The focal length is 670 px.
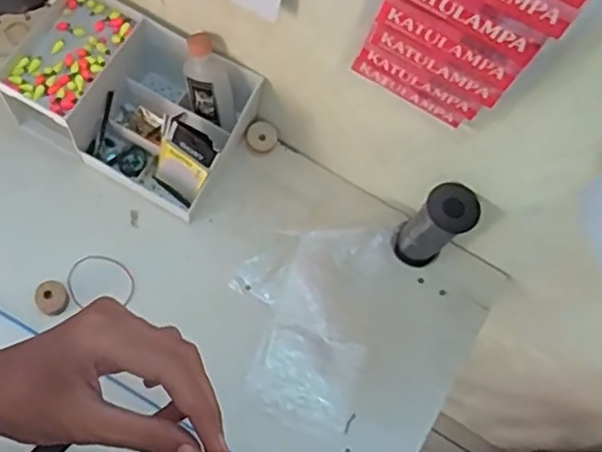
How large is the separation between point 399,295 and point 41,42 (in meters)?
0.46

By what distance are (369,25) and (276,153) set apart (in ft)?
0.93

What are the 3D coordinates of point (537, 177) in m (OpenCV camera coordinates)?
(0.192, -0.040, 0.574)

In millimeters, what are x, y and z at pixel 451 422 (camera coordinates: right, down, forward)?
(293, 387, 1373)

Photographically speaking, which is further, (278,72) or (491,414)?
(491,414)

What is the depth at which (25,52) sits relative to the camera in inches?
25.18

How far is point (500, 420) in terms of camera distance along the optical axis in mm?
1209

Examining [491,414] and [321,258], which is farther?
[491,414]

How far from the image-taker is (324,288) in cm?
70.7

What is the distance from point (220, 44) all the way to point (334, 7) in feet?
0.52

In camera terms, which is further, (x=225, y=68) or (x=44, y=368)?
(x=225, y=68)

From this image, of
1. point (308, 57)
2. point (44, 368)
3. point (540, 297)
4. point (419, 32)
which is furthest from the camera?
point (540, 297)

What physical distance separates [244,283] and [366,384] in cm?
15.9

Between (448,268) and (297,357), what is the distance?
191mm

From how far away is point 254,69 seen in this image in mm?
658

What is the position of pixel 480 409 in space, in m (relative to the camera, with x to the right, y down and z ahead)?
(0.314, 0.325, 1.234)

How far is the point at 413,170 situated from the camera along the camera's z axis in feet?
2.15

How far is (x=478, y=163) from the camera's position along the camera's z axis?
1.981 feet

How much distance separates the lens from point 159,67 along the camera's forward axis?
74.9cm

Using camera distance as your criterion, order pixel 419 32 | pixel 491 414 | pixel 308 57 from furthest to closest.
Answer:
pixel 491 414 → pixel 308 57 → pixel 419 32

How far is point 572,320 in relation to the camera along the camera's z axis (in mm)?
769

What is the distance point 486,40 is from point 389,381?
1.218 ft

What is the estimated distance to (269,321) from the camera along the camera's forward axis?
68.6cm
